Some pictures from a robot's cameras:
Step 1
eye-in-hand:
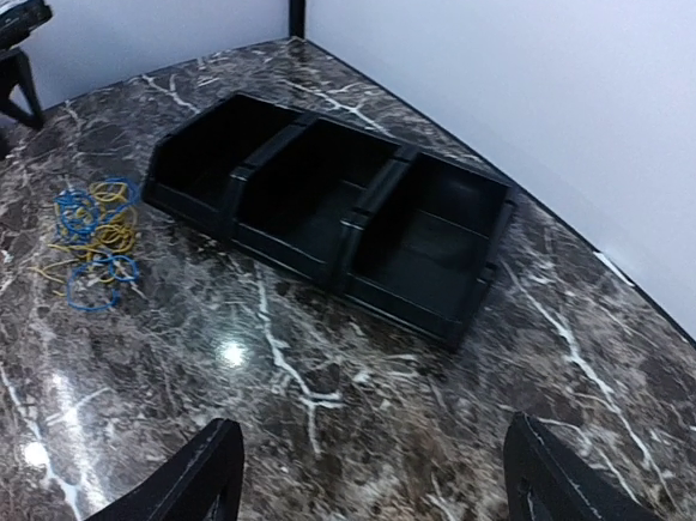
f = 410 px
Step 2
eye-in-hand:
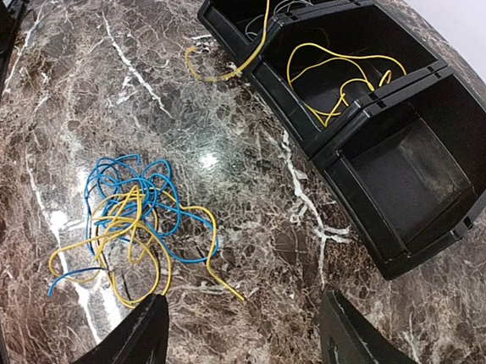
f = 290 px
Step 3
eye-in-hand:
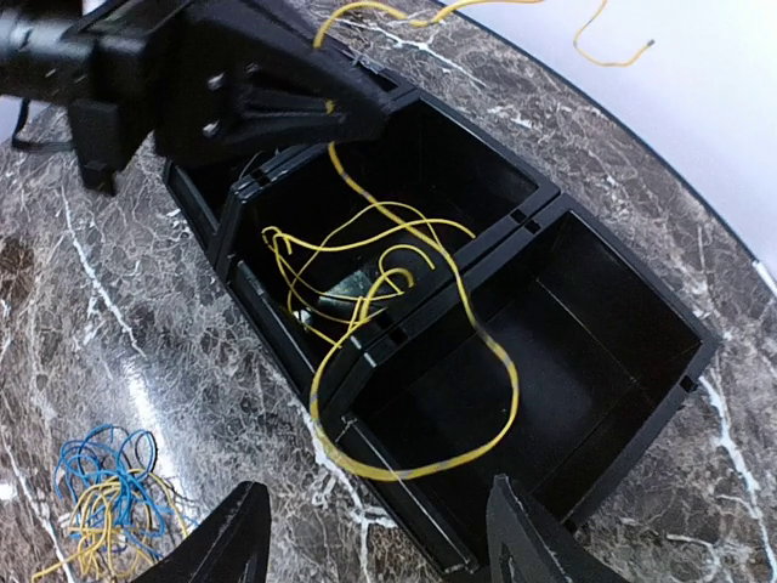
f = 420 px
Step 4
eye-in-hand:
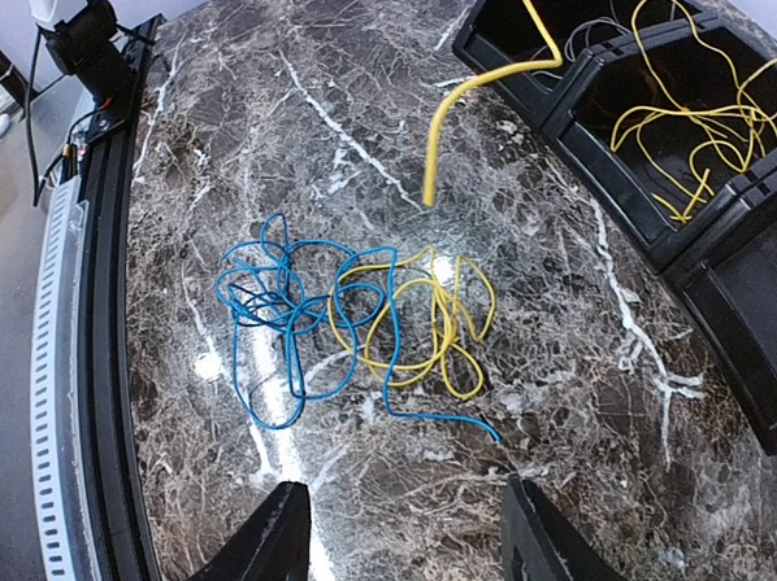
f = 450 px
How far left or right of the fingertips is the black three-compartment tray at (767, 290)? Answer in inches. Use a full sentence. Taken left-right from the claw, the black three-compartment tray at (767, 290) is located 9.3 inches right.
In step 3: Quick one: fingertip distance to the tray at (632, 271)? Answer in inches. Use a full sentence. The tray at (632, 271) sits 6.8 inches from the gripper's fingertips.
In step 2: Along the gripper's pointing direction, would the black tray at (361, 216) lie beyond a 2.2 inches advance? yes
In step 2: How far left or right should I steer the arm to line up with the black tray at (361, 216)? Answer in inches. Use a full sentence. With respect to the gripper tips, the lateral displacement of the black tray at (361, 216) is 3.6 inches right.
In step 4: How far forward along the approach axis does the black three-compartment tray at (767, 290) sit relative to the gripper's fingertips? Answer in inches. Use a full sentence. In the gripper's forward direction, the gap from the tips to the black three-compartment tray at (767, 290) measures 5.4 inches.
